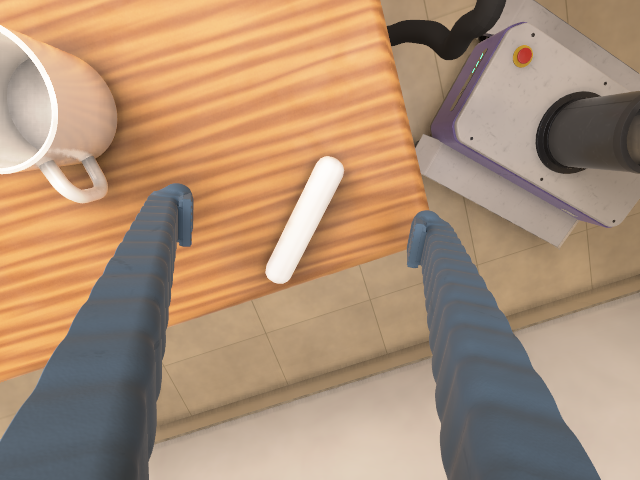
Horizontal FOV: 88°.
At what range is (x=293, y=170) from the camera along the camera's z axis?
1.084 ft

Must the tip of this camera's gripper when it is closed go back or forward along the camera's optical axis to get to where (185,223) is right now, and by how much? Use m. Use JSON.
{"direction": "back", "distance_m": 0.048}

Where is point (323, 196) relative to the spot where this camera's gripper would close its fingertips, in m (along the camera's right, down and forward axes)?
(0.018, -0.025, 0.012)

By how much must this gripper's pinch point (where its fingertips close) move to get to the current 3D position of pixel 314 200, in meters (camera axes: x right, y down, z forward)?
(0.009, -0.022, 0.012)

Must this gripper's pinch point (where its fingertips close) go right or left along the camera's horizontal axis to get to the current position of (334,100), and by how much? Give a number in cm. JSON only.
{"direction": "right", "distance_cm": 2.8}

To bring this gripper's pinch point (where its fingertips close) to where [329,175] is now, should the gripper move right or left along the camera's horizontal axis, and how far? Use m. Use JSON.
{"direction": "right", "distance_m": 0.023}

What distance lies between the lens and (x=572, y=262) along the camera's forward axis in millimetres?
1208

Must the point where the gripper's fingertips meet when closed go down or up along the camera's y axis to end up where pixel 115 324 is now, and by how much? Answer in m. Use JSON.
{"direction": "down", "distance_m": 0.039}

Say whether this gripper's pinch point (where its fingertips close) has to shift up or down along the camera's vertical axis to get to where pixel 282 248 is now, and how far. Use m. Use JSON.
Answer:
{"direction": "down", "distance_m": 0.024}

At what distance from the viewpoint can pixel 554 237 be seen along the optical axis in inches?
40.71

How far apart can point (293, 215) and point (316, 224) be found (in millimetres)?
24

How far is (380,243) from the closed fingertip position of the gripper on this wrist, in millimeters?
98

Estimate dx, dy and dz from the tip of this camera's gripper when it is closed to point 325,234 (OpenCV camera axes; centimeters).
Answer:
(2.0, 1.0, 4.9)

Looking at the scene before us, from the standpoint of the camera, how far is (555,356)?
103.0 centimetres

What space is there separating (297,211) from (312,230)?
0.079ft

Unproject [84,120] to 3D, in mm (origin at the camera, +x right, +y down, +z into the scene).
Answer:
(-182, -92, 258)

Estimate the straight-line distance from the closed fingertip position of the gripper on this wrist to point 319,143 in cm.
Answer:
8.3

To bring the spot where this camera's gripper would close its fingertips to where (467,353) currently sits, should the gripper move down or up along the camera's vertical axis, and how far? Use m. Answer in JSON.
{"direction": "down", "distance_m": 0.050}

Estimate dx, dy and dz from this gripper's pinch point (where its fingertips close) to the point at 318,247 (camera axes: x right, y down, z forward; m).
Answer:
(0.013, 0.023, 0.052)

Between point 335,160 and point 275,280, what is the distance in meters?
0.132
